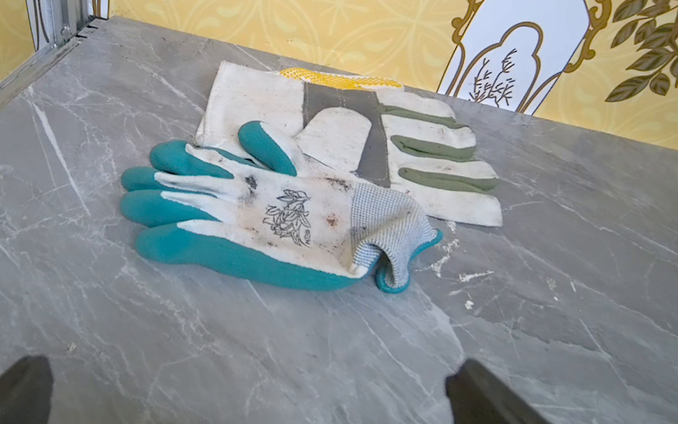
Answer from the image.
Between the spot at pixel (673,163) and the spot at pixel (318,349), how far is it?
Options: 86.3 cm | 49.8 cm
49.8 cm
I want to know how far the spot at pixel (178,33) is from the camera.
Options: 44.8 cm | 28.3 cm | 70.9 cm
44.8 cm
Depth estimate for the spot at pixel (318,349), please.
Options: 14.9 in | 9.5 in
9.5 in
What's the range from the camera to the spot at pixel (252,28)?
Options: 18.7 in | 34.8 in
18.7 in
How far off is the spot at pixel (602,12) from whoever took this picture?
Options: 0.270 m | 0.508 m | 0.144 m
0.508 m
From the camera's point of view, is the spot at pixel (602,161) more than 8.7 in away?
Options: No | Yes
Yes
